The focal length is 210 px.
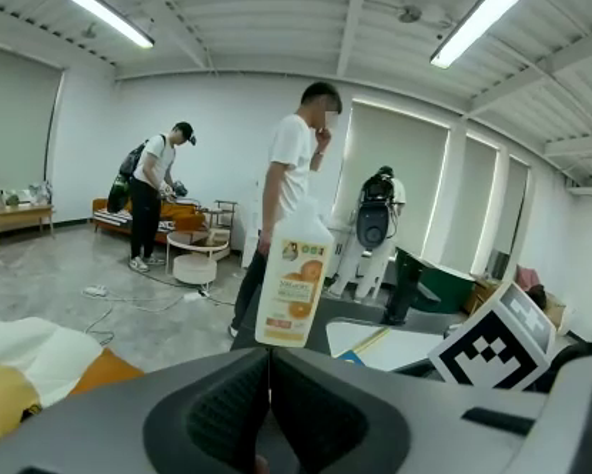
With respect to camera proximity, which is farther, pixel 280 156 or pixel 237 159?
pixel 237 159

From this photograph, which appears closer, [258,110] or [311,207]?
[311,207]

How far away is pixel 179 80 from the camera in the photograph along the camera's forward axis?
2.995 m

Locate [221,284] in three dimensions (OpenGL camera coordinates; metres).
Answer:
(-0.821, -0.537, -2.283)

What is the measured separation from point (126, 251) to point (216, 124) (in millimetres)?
2403

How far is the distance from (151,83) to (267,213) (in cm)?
418.3

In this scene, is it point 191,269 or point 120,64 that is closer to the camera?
point 191,269

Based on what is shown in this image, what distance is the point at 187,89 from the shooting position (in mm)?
3027

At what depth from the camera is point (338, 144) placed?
10.413ft

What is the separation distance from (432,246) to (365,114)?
95.24 inches

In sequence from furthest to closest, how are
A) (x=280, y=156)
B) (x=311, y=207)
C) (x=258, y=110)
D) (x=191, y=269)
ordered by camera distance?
(x=258, y=110), (x=191, y=269), (x=280, y=156), (x=311, y=207)

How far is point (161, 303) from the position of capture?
5.417 feet

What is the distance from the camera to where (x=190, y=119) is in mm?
3118

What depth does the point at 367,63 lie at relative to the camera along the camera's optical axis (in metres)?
2.591

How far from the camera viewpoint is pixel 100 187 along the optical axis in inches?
130.62

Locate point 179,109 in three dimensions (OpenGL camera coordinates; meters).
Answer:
(-1.952, 2.238, -3.086)

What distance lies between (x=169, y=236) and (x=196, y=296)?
0.727 metres

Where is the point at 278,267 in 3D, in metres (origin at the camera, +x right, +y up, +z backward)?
(-0.027, -0.050, -0.345)

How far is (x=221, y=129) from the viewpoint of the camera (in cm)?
314.5

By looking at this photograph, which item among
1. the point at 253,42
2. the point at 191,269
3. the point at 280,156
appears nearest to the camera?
the point at 280,156

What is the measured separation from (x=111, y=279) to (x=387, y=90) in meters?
4.521

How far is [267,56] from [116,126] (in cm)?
315.7

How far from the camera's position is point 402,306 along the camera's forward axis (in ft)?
1.935
